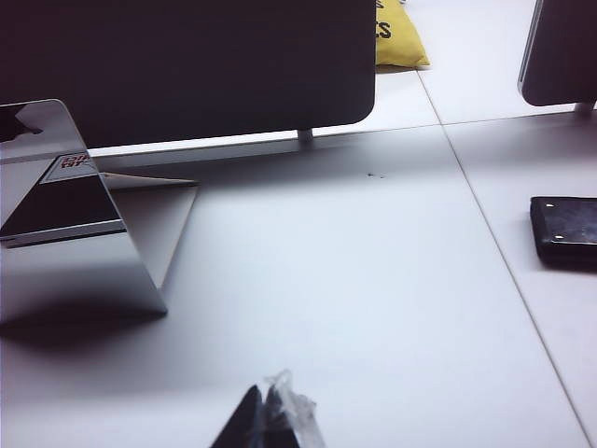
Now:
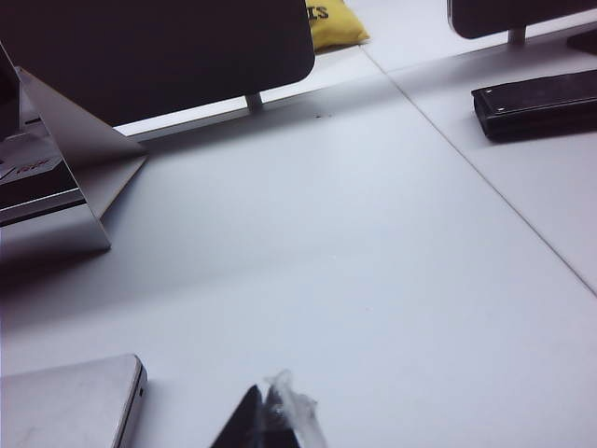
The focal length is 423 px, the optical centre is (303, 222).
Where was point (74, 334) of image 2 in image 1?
[137, 418]
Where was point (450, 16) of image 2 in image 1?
[520, 81]
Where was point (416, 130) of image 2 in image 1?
[468, 223]
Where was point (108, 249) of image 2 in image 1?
[165, 313]
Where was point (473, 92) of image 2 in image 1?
[532, 199]
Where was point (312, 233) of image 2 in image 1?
[358, 344]
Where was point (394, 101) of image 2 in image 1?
[448, 172]
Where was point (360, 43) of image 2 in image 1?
[418, 68]
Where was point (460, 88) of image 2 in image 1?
[518, 170]
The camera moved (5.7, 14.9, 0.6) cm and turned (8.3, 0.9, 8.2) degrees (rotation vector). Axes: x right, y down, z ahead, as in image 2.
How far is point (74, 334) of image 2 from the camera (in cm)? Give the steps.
Match in image 1: (137, 418)
Lens distortion: small
Corrected for the turn = (137, 418) rotated by (-8.3, -0.9, -8.2) degrees = (151, 525)
Parallax in y = 525 − 334 = 191 px
Pixels from centre = 525 − 222 = 303 px
Depth = (focal length × move down − pixels from centre × move ahead) / parallax = (423 × 14.9 − 303 × 0.6) / 191 = (6302.7 − 181.8) / 191 = 6120.9 / 191 = 32.0 cm
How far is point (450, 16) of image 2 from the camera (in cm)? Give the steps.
Match in image 1: (520, 81)
Lens distortion: small
Corrected for the turn = (520, 81) rotated by (-8.3, -0.9, -8.2) degrees = (486, 120)
Parallax in y = 120 − 16 = 104 px
Pixels from centre = 120 − 222 = -102 px
Depth = (focal length × move down − pixels from centre × move ahead) / parallax = (423 × 14.9 − (-102) × 0.6) / 104 = (6302.7 − (-61.2)) / 104 = 6363.9 / 104 = 61.2 cm
